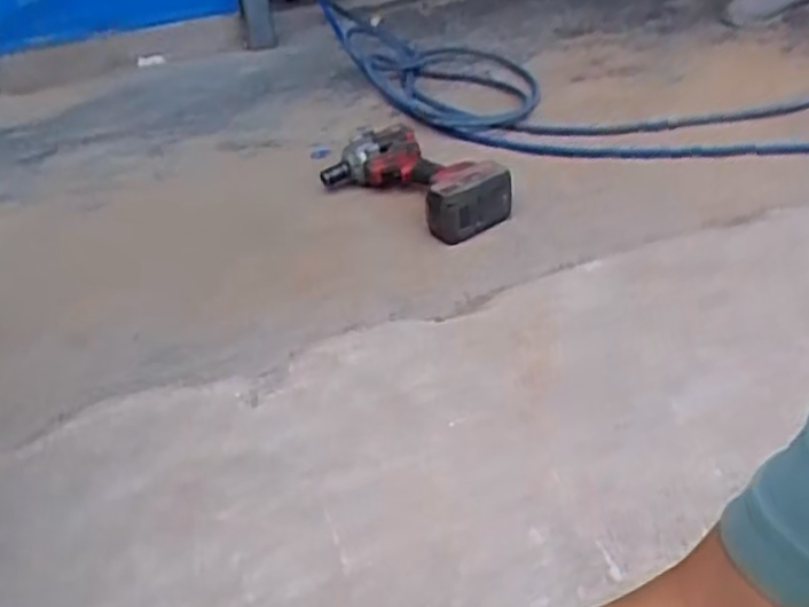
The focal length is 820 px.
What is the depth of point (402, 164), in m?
1.17
